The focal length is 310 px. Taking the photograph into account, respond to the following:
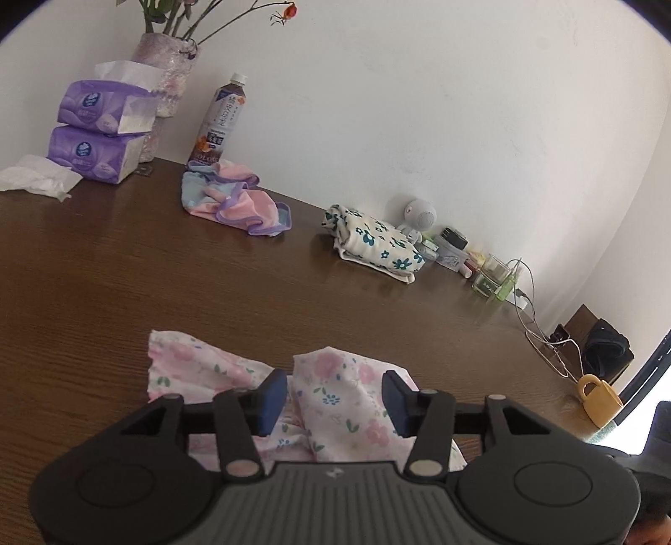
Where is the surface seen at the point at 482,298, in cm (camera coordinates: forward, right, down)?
(75.8, 38.6, -1.2)

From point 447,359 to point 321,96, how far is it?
0.564 metres

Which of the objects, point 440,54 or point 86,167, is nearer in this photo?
point 86,167

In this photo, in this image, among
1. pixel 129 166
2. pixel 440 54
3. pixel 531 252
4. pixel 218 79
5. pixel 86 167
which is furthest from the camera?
pixel 531 252

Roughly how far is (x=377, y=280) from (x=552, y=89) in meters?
0.905

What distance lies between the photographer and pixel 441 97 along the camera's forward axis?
60.6 centimetres

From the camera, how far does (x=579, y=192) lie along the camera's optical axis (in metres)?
0.919

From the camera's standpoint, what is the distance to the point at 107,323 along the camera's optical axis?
0.182 m

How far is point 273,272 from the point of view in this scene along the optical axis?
358 mm

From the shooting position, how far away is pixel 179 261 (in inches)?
11.24

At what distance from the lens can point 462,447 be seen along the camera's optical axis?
255mm

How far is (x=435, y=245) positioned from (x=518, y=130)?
460 mm

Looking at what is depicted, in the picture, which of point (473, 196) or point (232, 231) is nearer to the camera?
point (232, 231)

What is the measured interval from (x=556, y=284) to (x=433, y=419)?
1.535 m

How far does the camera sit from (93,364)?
0.153 m

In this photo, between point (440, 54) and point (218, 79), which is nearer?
point (218, 79)

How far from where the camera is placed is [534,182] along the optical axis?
837 millimetres

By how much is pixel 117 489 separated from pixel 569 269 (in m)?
1.659

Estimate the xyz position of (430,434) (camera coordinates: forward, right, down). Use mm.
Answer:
(72, 24, 33)

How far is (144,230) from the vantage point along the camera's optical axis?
29.6 centimetres

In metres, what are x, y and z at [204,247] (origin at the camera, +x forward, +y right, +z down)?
(0.329, -0.149, -0.064)

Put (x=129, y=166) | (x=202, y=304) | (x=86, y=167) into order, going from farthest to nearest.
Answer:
1. (x=129, y=166)
2. (x=86, y=167)
3. (x=202, y=304)

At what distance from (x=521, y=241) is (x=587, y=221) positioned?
1.629 feet
